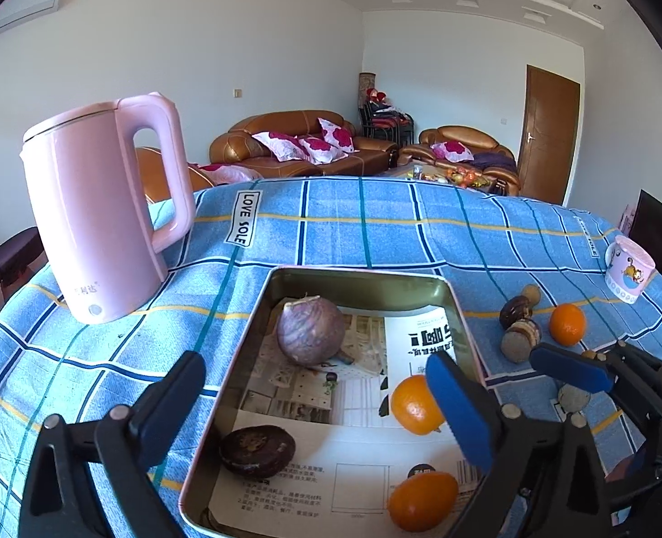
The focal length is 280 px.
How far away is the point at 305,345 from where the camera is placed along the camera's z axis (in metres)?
0.186

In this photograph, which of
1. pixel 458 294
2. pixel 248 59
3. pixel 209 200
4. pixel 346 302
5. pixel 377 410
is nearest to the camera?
pixel 377 410

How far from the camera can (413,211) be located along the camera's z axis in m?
0.369

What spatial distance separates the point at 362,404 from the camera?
17.2 cm

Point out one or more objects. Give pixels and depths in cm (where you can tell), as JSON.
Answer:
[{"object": "pink kettle", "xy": [96, 220], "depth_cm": 18.6}, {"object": "dark brown fruit", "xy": [257, 450], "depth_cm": 11.8}, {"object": "purple round fruit", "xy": [311, 330], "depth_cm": 18.4}, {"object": "tin tray", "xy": [359, 276], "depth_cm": 22.8}, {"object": "printed mug", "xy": [630, 267]}]

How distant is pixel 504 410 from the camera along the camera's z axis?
0.067 meters

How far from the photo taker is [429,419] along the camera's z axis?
0.450 ft

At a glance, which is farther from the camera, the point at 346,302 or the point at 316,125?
the point at 316,125

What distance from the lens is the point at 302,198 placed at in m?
0.368

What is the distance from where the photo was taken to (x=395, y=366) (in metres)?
0.200

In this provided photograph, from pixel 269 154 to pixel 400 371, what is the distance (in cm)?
230.9

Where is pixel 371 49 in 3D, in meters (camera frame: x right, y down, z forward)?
(0.712, -3.539, 3.398)

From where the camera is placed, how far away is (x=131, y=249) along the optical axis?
0.227m

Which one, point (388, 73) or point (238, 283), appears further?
point (388, 73)

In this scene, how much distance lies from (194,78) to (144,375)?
2.533m

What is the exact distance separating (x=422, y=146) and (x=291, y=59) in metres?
1.936

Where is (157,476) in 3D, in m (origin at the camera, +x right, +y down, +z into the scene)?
(-0.104, 0.127, 0.108)

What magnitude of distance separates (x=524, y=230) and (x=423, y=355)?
0.319m
